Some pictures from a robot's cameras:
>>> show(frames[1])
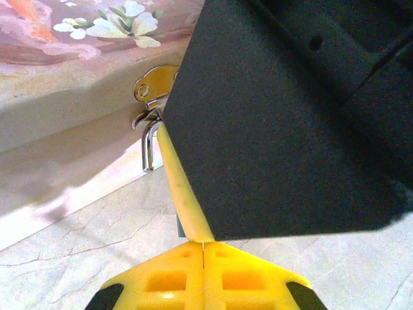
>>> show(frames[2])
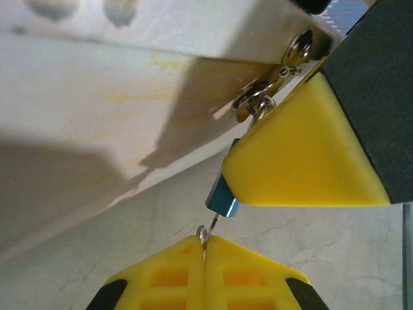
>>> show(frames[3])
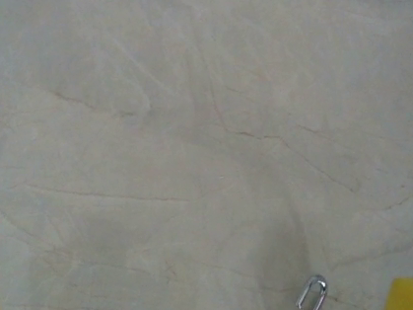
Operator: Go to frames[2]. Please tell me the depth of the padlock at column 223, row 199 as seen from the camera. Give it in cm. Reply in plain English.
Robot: About 8.1cm from the camera.
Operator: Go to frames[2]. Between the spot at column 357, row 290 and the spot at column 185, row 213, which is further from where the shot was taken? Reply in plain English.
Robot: Probably the spot at column 357, row 290.
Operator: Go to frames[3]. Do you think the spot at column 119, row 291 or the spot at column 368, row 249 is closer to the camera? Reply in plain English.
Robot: That's the spot at column 119, row 291.
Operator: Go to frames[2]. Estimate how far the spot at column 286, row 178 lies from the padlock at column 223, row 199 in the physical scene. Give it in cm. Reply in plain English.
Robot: Around 2.2cm, point to point.
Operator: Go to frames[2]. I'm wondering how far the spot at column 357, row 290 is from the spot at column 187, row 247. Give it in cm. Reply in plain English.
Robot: Straight line: 23.9cm.
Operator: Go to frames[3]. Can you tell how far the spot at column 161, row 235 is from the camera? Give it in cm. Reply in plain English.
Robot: 21.6cm from the camera.
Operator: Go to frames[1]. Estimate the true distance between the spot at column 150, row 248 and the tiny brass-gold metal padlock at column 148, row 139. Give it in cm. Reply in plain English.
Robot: I get 6.0cm.
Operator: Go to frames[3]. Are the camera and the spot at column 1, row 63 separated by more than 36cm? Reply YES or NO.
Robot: NO
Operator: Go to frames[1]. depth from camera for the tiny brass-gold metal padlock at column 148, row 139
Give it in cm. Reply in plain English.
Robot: It's 11.4cm away.
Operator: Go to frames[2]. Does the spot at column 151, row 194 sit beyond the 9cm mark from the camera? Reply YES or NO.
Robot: YES
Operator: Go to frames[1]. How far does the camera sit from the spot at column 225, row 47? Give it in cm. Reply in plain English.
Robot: 5.3cm.
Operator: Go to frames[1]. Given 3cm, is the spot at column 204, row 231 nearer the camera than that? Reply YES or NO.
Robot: NO
